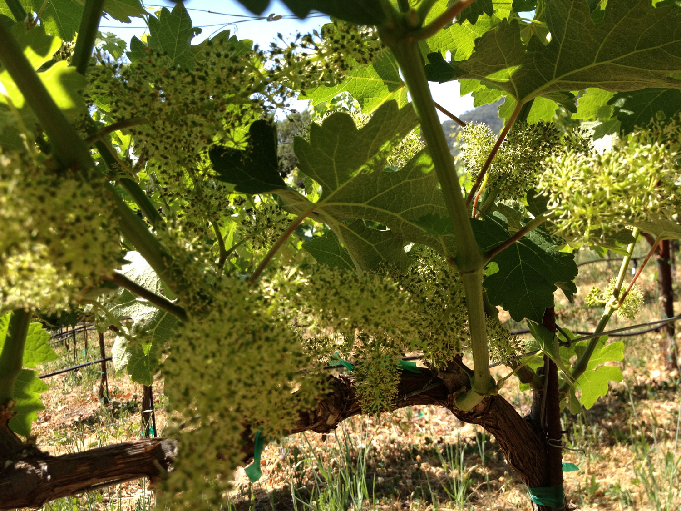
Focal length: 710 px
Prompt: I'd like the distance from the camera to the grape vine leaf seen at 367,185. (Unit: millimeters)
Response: From the lens, the grape vine leaf seen at 367,185 is about 462 millimeters away.

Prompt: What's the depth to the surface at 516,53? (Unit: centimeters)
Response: From the viewpoint of this photo, the surface at 516,53 is 51.1 centimeters away.

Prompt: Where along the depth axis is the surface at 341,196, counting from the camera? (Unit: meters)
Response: From where the picture was taken, the surface at 341,196 is about 0.466 meters away.

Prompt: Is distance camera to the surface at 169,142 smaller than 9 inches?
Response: nope

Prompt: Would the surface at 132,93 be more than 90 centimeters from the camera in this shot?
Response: nope

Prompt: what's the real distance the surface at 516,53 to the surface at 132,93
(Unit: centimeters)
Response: The 3D distance between the surface at 516,53 and the surface at 132,93 comes to 27.1 centimeters.

